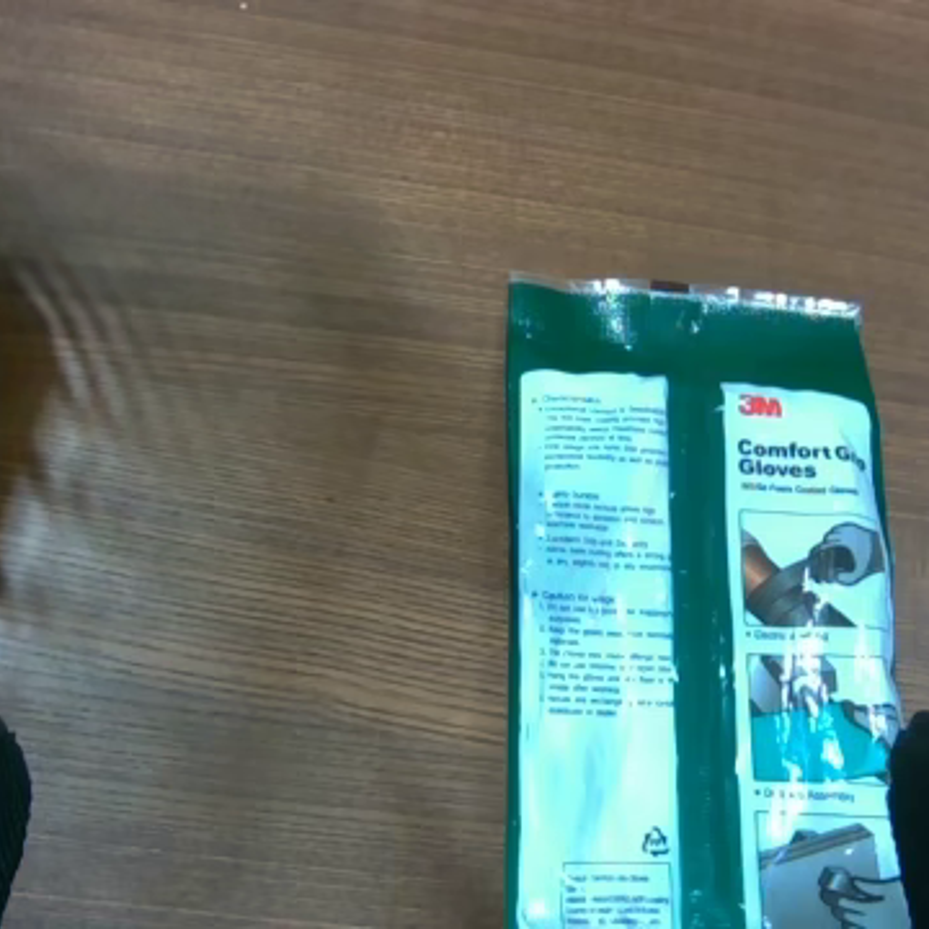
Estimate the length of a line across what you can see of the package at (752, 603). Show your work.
Real span ≈ 12.4 cm
Endpoints: (514, 603), (891, 603)
Span in the image = 891 − 514 = 377 px
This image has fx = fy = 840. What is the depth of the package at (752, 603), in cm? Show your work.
Distance from the camera = focal length × real span / span in the image = 840 × 12.4 / 377 = 27.6 cm
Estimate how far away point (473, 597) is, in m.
0.277
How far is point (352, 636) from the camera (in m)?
0.269
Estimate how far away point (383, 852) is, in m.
0.249
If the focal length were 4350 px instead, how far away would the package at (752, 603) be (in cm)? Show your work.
Distance from the camera = focal length × real span / span in the image = 4350 × 12.4 / 377 = 143.1 cm
